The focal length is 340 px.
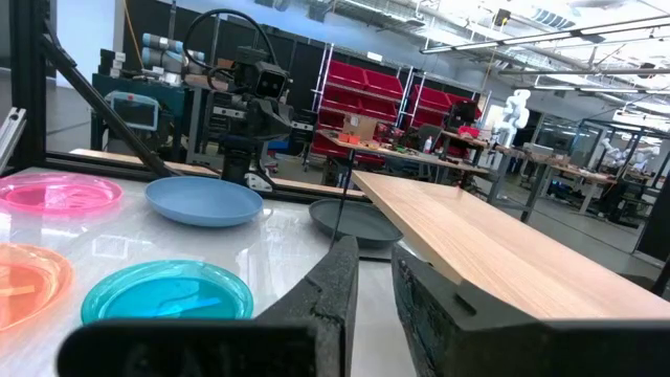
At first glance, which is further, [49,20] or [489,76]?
[489,76]

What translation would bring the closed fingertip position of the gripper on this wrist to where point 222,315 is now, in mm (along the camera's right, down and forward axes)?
(-128, 112, 234)

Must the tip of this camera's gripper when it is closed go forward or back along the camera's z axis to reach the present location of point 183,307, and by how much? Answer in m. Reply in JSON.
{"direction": "forward", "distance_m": 0.232}

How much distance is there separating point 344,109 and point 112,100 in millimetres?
2234

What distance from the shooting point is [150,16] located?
135.66 inches

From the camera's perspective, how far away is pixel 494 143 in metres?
3.384

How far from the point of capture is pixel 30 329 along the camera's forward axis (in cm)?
28.0

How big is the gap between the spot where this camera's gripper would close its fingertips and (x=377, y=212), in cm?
68.7

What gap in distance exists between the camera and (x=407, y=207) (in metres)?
0.367

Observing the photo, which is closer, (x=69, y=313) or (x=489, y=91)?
(x=69, y=313)

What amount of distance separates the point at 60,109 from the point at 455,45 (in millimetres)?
4668

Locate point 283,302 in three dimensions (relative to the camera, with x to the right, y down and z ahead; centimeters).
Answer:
(-1.0, 2.2, 6.5)

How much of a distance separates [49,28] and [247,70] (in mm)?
319

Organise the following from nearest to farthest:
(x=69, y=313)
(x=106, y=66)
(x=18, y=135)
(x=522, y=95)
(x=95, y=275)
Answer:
(x=69, y=313) → (x=95, y=275) → (x=18, y=135) → (x=106, y=66) → (x=522, y=95)

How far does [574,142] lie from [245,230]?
5130 millimetres

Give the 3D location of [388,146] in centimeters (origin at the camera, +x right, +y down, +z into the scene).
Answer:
(50.3, -41.2, 326.7)

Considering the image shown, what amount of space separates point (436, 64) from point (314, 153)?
2248 mm

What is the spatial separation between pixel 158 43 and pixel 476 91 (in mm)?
3725

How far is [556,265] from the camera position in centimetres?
30.4

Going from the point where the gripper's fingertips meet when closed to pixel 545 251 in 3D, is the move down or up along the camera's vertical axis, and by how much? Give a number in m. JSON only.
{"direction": "down", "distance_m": 0.045}

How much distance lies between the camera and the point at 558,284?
26.3cm

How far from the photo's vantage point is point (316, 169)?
3574 millimetres

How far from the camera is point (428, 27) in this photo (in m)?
4.355

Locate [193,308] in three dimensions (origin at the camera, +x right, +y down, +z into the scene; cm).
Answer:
(-14.8, 12.3, 34.3)

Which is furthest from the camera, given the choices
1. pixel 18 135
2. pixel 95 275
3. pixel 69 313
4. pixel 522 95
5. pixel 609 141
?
pixel 609 141

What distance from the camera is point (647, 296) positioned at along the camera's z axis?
0.915 ft

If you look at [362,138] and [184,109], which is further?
[362,138]
